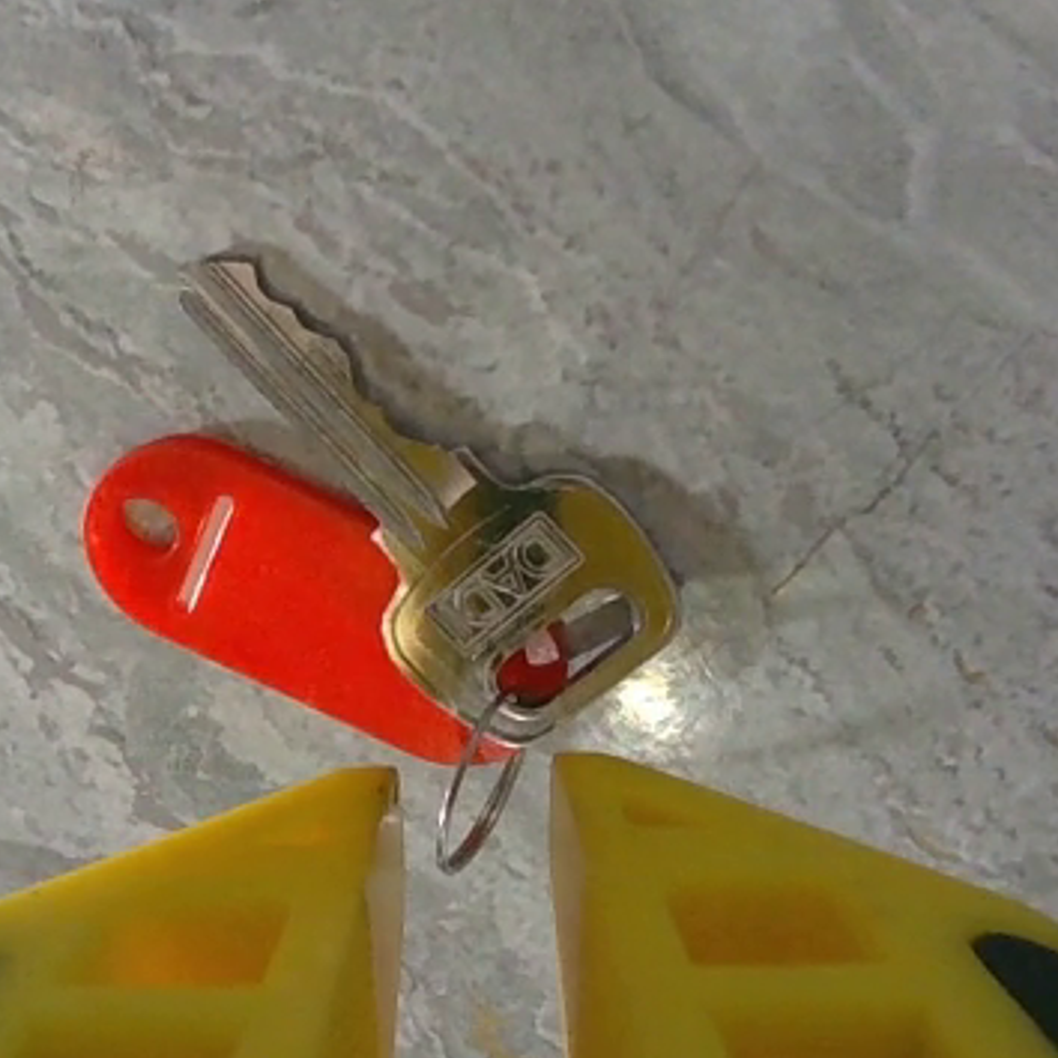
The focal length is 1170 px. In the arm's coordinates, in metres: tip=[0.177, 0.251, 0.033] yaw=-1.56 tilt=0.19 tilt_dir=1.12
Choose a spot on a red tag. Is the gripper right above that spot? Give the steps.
Red tag: at (231, 554)
Going straight down, the gripper lands at: (505, 695)
Gap right in the image ≈ -0.026 m
Gap up in the image ≈ 0.012 m
Image right, in the arm's axes = (cos(yaw), sin(yaw)) = (cos(-1.56), sin(-1.56)) = (0.011, -1.000)
Image up, in the arm's axes = (-sin(yaw), cos(yaw)) = (1.000, 0.011)
Move = gap right × image right + gap up × image up = -0.026 × (0.011, -1.000) + 0.012 × (1.000, 0.011) = (0.012, 0.026) m
Goal = tip + move = (0.177, 0.251) + (0.012, 0.026) = (0.189, 0.277) m
Length of the move = √(0.012² + 0.026²) = 0.029 m
Lined up (within 0.02 m)? 0.029 ≥ 0.02, so no
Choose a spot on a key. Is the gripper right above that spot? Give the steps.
Key: at (503, 566)
Going straight down, the gripper lands at: (505, 695)
Gap right in the image ≈ 0.000 m
Gap up in the image ≈ 0.013 m
Image right, in the arm's axes = (cos(yaw), sin(yaw)) = (cos(-1.56), sin(-1.56)) = (0.011, -1.000)
Image up, in the arm's axes = (-sin(yaw), cos(yaw)) = (1.000, 0.011)
Move = gap right × image right + gap up × image up = 0.000 × (0.011, -1.000) + 0.013 × (1.000, 0.011) = (0.013, 0.000) m
Goal = tip + move = (0.177, 0.251) + (0.013, 0.000) = (0.190, 0.251) m
Length of the move = √(0.013² + 0.000²) = 0.013 m
Lined up (within 0.02 m)? 0.013 < 0.02, so yes
